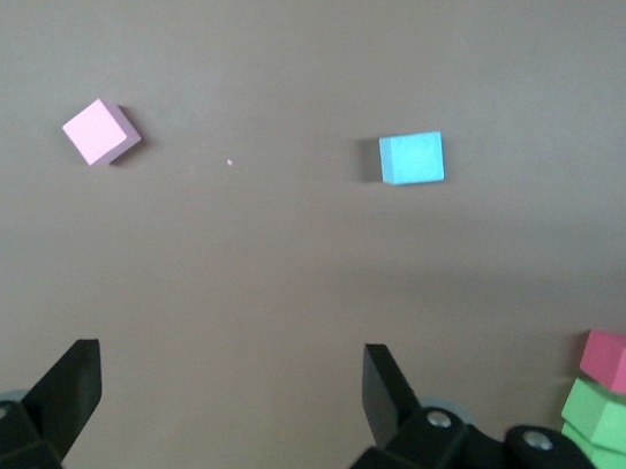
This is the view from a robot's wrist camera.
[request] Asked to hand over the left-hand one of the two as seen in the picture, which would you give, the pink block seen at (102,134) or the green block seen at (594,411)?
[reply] The pink block
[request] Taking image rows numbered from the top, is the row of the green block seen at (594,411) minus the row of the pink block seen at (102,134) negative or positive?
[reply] Positive
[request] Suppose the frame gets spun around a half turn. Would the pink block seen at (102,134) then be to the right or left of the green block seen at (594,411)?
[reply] Right
